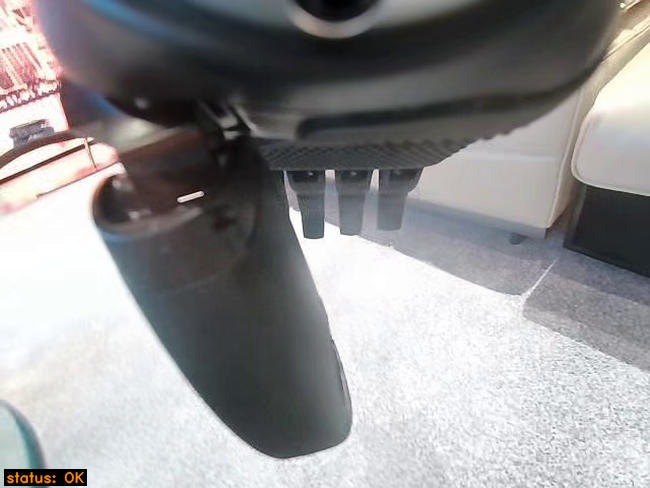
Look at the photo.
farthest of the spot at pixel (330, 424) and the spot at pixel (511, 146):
spot at pixel (511, 146)
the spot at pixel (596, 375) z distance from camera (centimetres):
43.8
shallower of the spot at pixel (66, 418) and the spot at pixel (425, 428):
spot at pixel (425, 428)
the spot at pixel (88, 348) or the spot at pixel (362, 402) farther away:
spot at pixel (88, 348)
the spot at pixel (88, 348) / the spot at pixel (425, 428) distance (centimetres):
82.8
